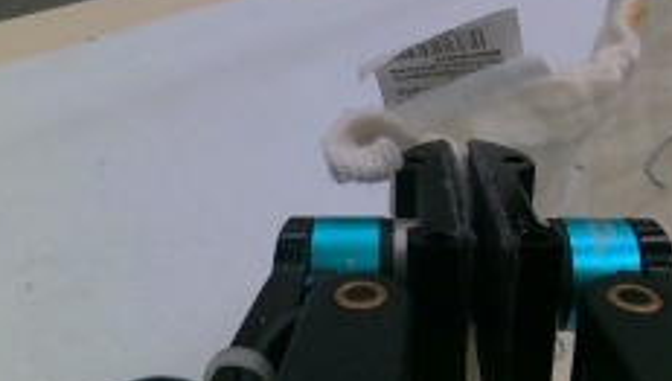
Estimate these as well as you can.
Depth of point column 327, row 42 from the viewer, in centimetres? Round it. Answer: That's 34 cm.
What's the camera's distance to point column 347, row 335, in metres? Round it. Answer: Close to 0.06 m.
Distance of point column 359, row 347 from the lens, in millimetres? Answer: 62 mm, roughly.
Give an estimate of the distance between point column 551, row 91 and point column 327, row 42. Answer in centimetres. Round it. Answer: Estimated: 23 cm.
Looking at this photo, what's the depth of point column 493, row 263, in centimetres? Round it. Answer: Maybe 8 cm.
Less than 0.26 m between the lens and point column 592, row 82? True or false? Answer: True.
